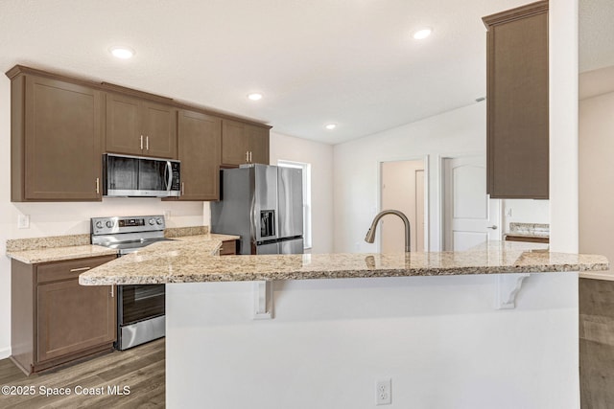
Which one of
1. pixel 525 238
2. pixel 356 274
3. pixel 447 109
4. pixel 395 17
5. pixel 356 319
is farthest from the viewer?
pixel 447 109

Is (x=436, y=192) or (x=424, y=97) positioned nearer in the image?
(x=424, y=97)

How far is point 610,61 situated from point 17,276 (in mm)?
5883

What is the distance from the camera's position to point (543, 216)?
4.57m

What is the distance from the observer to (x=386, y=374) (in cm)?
146

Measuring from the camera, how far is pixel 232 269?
3.80ft

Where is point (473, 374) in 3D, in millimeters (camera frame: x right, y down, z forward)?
(720, 739, 1487)

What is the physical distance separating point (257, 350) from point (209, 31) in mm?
2011

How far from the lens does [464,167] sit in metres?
5.05

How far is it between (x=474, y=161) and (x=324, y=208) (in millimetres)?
2517

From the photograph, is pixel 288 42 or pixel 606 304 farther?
pixel 606 304

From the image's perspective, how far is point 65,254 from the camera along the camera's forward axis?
261 centimetres

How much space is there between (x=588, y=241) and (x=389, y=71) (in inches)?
175

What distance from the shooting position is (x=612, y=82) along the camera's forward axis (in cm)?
457

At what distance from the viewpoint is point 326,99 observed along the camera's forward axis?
12.8 ft

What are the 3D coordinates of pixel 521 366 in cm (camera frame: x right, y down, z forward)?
(93, 70, 149)

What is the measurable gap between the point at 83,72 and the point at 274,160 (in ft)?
8.97

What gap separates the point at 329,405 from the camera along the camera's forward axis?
1437 mm

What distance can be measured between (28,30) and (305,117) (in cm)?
293

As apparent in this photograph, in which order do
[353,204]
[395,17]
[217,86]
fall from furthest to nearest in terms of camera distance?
1. [353,204]
2. [217,86]
3. [395,17]

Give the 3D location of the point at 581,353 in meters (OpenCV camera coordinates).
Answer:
(2.20, 1.20, 2.76)

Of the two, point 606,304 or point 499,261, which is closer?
point 499,261

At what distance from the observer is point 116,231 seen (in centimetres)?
328
